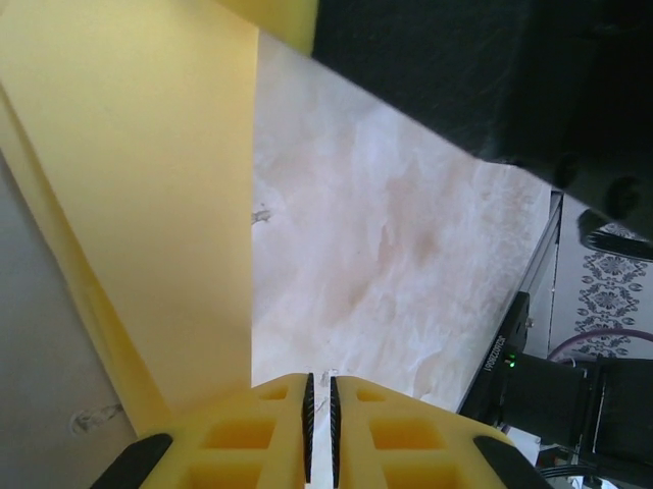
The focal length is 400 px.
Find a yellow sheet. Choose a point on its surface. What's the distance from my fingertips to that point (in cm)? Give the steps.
Where the fingertips would meet: pixel (323, 394), depth ≈ 9.4 cm
Yellow sheet: pixel (128, 96), depth ≈ 7.4 cm
Forward = object depth − fingertip depth = 7.4 − 9.4 = -2.0 cm
Right of the fingertips ≈ -3.7 cm
Down from the fingertips ≈ -6.3 cm
Total distance = √(forward² + right² + down²) = √((-2.0)² + (-3.7)² + (-6.3)²) = 7.6 cm
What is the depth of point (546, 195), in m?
0.439
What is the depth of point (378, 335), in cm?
16.9
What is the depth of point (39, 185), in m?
0.065
